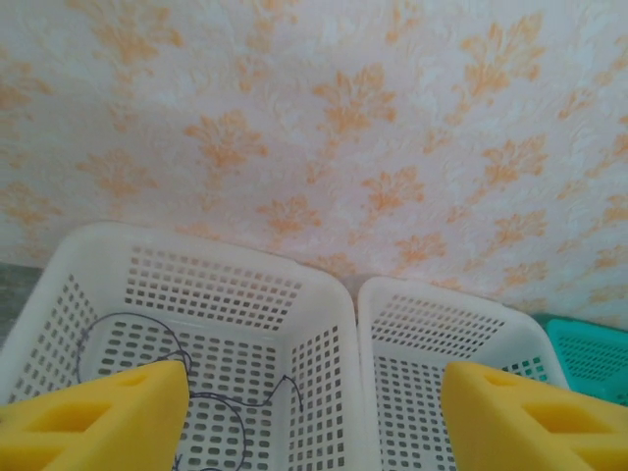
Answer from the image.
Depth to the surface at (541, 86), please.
25.1 centimetres
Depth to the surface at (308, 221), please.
35.1 centimetres
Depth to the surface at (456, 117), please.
26.8 centimetres
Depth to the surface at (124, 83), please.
24.0 centimetres
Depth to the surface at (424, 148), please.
28.9 centimetres
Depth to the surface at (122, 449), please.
6.4 centimetres
